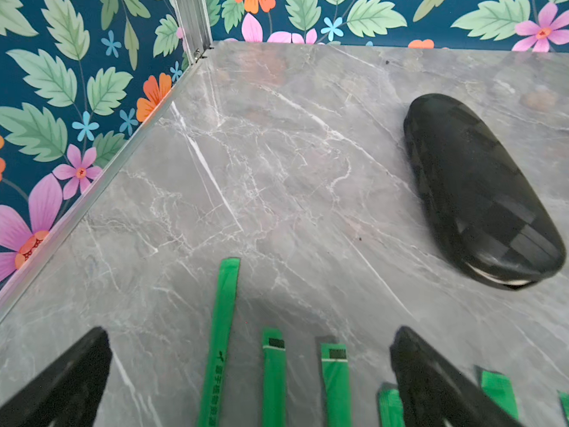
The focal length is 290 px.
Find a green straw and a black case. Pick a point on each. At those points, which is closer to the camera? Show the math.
Green straw: pixel (227, 277), depth: about 20.4 cm
Black case: pixel (490, 222), depth: about 17.2 cm
Compare the depths: 17.2 < 20.4
Answer: black case
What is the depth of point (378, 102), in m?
0.32
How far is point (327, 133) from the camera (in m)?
0.29
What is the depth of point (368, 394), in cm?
15.4
